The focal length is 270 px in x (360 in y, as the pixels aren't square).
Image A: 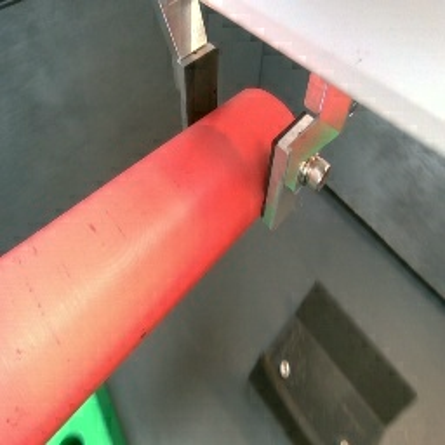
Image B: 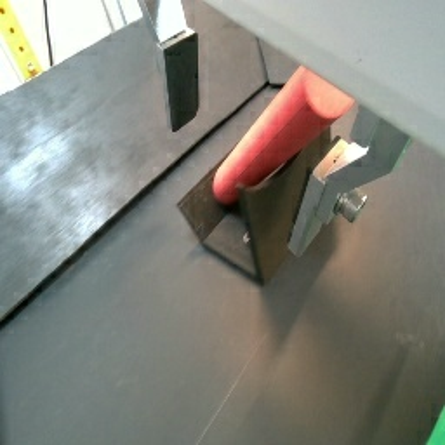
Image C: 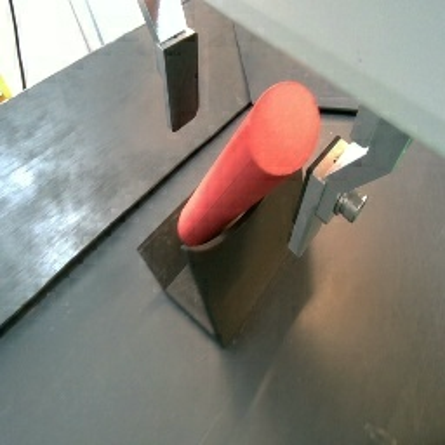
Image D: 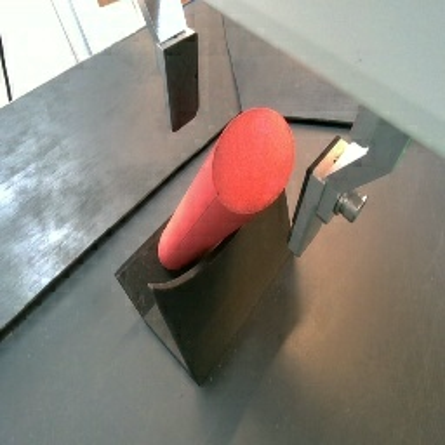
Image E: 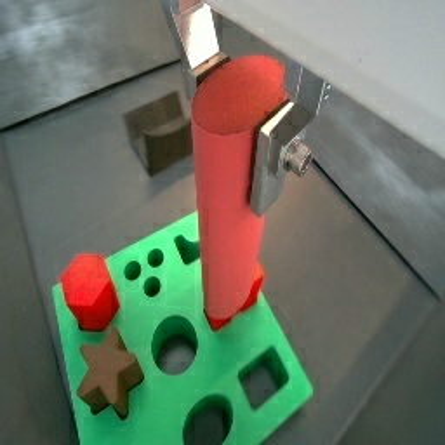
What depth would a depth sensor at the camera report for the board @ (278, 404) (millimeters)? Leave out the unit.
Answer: 291
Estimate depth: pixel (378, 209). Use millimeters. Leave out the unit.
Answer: 469
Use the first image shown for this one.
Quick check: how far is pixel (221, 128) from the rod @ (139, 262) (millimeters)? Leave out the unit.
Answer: 68
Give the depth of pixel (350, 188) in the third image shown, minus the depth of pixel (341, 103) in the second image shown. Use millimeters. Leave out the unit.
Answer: -65
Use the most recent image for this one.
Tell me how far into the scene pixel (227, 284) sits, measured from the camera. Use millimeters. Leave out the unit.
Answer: 203
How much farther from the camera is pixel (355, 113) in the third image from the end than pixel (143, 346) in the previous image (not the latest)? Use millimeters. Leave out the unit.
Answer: 126
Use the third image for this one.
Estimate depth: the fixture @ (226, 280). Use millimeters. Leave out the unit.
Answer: 189
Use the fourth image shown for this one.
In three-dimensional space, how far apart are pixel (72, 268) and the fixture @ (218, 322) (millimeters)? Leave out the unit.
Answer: 243
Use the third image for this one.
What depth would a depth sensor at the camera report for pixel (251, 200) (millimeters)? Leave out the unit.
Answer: 164
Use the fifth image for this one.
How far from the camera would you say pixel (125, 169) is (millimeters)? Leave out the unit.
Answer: 497
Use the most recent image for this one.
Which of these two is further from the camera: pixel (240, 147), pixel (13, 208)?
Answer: pixel (13, 208)
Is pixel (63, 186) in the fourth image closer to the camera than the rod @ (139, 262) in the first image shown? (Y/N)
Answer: N
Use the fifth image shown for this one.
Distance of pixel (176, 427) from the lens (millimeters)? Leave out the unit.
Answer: 275
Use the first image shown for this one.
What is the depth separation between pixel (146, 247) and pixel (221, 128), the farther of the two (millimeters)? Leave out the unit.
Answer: 34
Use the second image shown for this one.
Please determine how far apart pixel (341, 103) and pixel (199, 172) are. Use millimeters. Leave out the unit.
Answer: 242
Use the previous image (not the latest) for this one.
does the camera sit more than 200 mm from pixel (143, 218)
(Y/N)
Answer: Y
